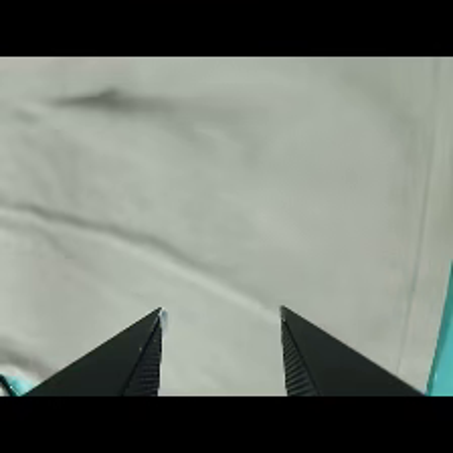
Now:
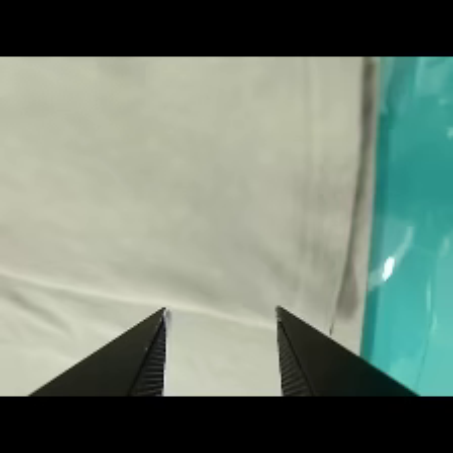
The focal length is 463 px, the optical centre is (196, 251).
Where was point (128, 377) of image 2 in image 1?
on the gripper
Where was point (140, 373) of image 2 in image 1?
on the gripper
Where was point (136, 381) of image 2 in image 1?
on the gripper
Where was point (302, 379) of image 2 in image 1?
on the gripper
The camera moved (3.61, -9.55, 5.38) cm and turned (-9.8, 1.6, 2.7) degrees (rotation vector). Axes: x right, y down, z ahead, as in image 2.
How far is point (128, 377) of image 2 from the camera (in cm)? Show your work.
Same point in image 1: it moves with the camera, so can't triangulate
Estimated depth ≈ 11.5 cm
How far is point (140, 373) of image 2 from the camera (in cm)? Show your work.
Same point in image 1: it moves with the camera, so can't triangulate
Estimated depth ≈ 12.5 cm
